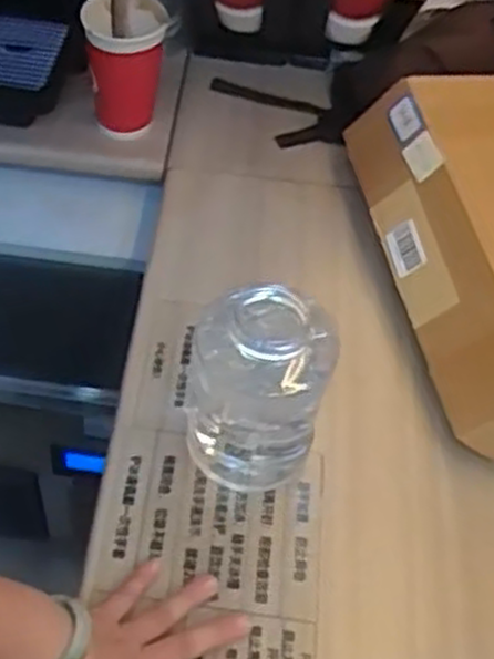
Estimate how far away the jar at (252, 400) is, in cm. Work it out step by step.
Endpoints: (257, 285), (257, 492)
Real span ≈ 15.4 cm
Span in the image = 492 - 285 = 207 px
Focal length ≈ 880 px
Depth = focal length × real span / span in the image = 880 × 15.4 / 207 = 65.5 cm
